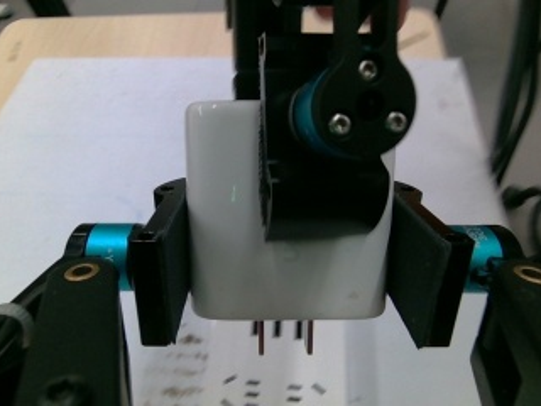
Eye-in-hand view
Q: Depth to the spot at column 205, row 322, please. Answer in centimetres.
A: 27.1 centimetres, roughly.
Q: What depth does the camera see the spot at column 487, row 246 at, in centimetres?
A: Around 7.9 centimetres.
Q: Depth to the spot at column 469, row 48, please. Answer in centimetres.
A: The camera is 141.8 centimetres from the spot at column 469, row 48.
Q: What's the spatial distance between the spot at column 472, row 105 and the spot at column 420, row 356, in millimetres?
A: Best guess: 250 millimetres.
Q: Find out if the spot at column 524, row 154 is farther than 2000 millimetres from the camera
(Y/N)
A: N
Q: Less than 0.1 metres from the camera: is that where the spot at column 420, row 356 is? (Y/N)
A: N
